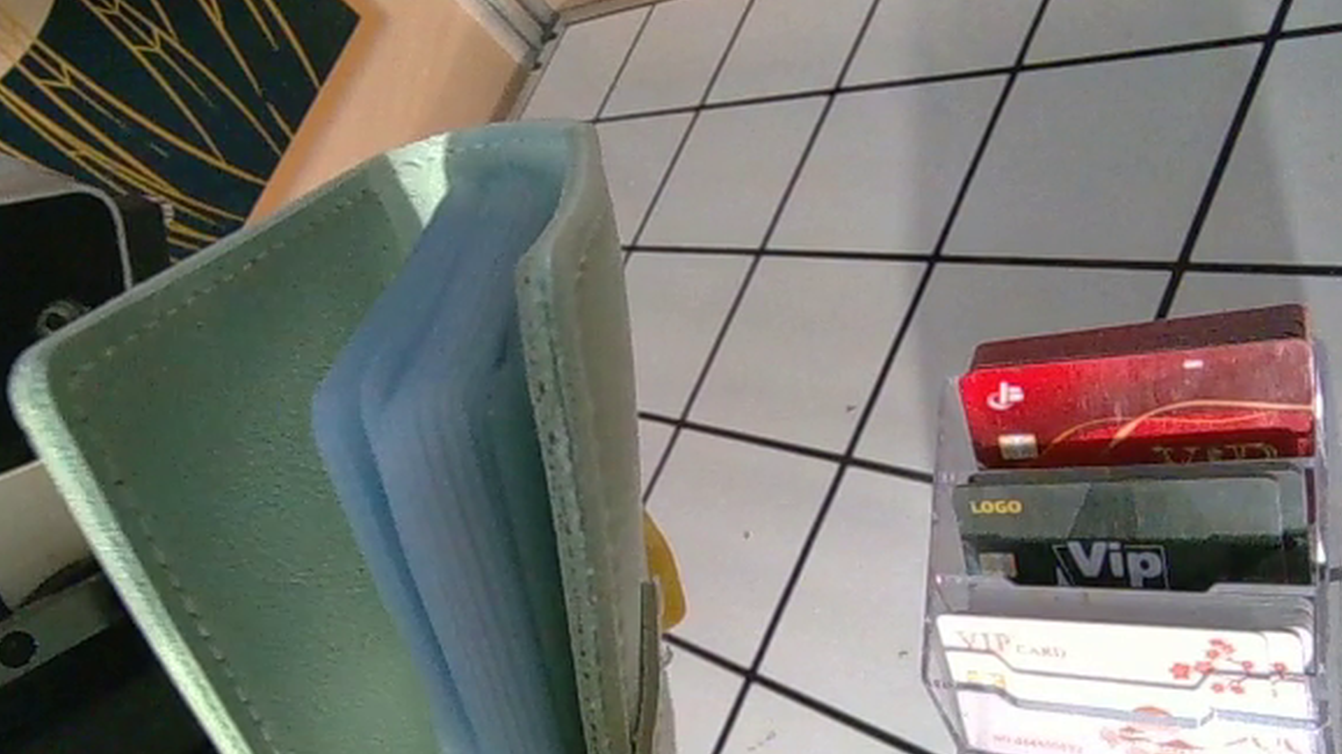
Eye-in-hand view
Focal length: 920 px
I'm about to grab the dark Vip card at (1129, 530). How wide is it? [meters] 0.035
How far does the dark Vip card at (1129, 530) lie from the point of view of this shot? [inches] 10.3
